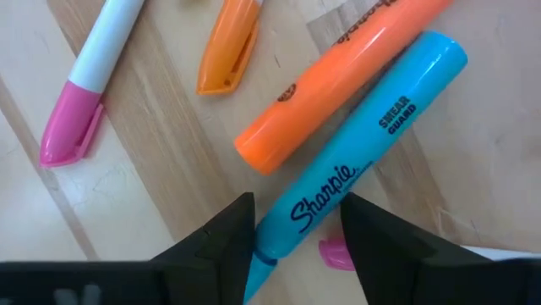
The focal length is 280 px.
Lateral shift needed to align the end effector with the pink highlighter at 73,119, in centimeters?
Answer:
left by 8.9
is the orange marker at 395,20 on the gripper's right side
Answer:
yes
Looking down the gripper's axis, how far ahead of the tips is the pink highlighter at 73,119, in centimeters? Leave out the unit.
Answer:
1.0
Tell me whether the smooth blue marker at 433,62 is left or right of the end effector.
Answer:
right
